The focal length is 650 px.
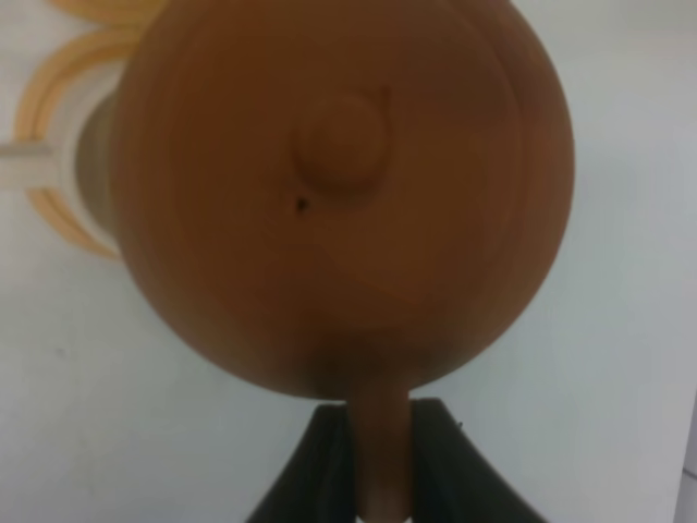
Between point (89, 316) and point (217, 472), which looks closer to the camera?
point (89, 316)

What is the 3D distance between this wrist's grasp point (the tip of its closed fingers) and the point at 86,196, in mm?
110

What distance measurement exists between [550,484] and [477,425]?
8.7 cm

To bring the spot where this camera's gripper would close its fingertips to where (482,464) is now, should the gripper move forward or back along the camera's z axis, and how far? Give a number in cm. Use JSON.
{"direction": "back", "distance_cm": 3.0}

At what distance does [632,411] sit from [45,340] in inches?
14.22

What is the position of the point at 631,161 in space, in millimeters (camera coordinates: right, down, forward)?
(155, -57, 361)

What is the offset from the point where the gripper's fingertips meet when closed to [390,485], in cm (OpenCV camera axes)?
(0.2, 0.4, -1.7)

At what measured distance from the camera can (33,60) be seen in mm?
197

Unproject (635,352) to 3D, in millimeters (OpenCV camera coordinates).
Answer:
(180, 54, 413)

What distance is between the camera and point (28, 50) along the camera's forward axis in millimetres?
195

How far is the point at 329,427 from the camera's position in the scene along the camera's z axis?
0.337 ft

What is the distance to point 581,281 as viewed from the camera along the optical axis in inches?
14.35

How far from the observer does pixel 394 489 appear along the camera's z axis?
0.103m

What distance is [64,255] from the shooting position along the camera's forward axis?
21.6 cm

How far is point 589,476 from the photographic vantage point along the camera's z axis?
423 mm

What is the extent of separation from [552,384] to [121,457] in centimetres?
24.0

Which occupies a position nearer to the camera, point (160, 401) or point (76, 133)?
point (76, 133)

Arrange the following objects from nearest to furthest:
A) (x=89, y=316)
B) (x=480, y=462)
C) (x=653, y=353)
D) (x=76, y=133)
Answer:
1. (x=480, y=462)
2. (x=76, y=133)
3. (x=89, y=316)
4. (x=653, y=353)

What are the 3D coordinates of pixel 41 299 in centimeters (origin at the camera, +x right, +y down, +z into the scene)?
(-9.9, 1.1, 21.6)

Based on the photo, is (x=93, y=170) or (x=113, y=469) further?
(x=113, y=469)

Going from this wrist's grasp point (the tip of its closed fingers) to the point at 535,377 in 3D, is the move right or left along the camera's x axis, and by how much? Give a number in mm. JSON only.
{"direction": "right", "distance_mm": 100}

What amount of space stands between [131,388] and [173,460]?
3.7 centimetres

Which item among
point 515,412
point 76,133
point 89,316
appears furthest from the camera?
point 515,412

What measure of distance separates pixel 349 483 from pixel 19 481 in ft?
0.569

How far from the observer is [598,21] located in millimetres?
320

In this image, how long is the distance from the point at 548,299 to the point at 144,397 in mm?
215

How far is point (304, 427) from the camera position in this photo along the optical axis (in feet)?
0.944
